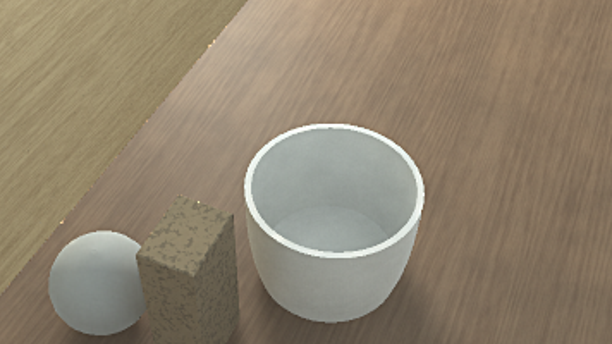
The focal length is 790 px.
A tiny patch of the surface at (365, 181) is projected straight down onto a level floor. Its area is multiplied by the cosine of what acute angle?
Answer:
85°
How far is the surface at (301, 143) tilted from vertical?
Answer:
1°
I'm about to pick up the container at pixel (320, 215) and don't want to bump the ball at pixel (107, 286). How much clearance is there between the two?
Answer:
5.6 cm
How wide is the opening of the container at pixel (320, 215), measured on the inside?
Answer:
9.2 cm
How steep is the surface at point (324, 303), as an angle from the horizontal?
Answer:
83°
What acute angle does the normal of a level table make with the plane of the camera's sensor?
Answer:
47°
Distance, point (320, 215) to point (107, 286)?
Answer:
14.9 cm
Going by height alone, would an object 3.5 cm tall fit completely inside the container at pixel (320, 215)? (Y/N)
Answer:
Y
